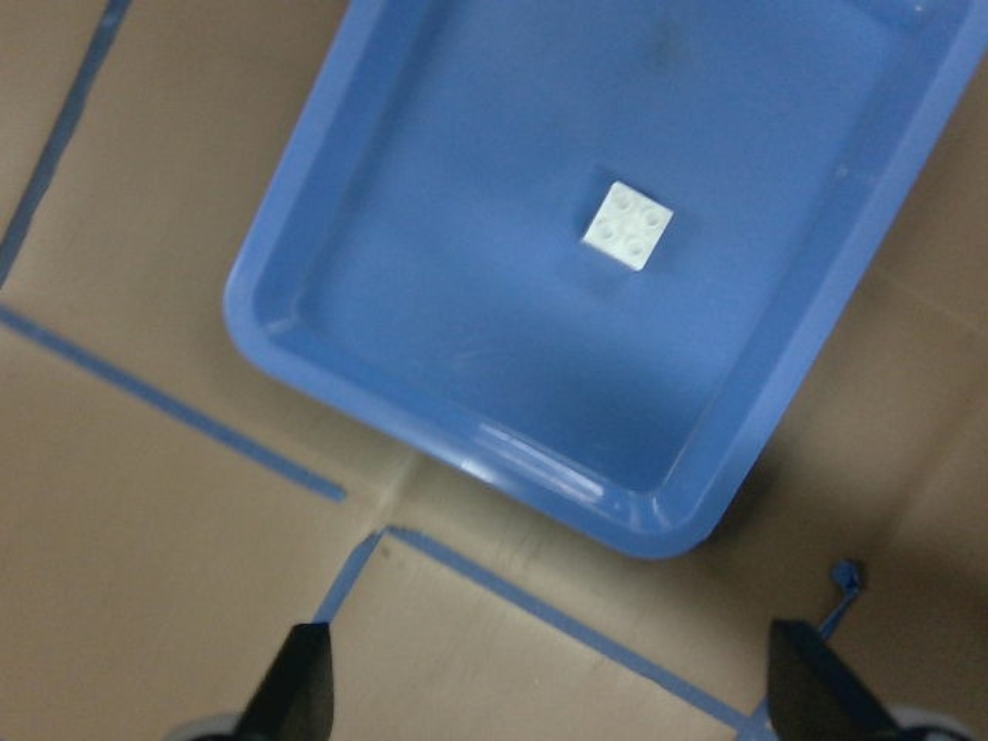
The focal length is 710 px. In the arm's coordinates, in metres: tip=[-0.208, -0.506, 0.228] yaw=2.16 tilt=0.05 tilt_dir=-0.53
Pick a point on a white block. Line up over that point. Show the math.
White block: at (625, 230)
Where the gripper would land: (540, 423)
Gap right in the picture ≈ 0.045 m
Gap up in the picture ≈ 0.103 m
Picture right, in the arm's axes = (cos(yaw), sin(yaw)) = (cos(2.16), sin(2.16)) = (-0.556, 0.831)
Picture up, in the arm's axes = (-sin(yaw), cos(yaw)) = (-0.831, -0.556)
Move = gap right × picture right + gap up × picture up = 0.045 × (-0.556, 0.831) + 0.103 × (-0.831, -0.556) = (-0.111, -0.020) m
Target = tip + move = (-0.208, -0.506) + (-0.111, -0.020) = (-0.319, -0.526) m
Distance to move = √((-0.111)² + (-0.020)²) = 0.113 m
Lined up before the move (within 0.02 m)? 0.113 ≥ 0.02, so no
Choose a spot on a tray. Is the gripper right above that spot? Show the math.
Tray: at (420, 281)
Where the gripper would land: (540, 423)
Gap right in the picture ≈ -0.065 m
Gap up in the picture ≈ 0.078 m
Picture right, in the arm's axes = (cos(yaw), sin(yaw)) = (cos(2.16), sin(2.16)) = (-0.556, 0.831)
Picture up, in the arm's axes = (-sin(yaw), cos(yaw)) = (-0.831, -0.556)
Move = gap right × picture right + gap up × picture up = -0.065 × (-0.556, 0.831) + 0.078 × (-0.831, -0.556) = (-0.029, -0.097) m
Target = tip + move = (-0.208, -0.506) + (-0.029, -0.097) = (-0.237, -0.603) m
Distance to move = √((-0.029)² + (-0.097)²) = 0.101 m
Lined up (within 0.02 m)? 0.101 ≥ 0.02, so no
